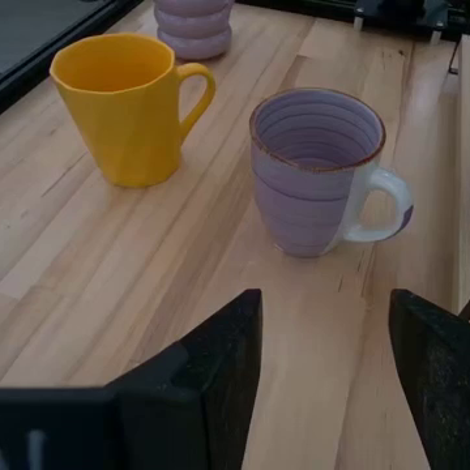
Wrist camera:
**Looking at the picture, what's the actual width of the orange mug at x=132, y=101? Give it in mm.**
roughly 110 mm

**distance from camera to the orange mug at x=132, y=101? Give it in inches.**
roughly 11.6 in

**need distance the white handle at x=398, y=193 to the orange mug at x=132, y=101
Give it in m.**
roughly 0.194 m

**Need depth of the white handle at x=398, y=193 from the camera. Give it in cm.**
roughly 26.1 cm

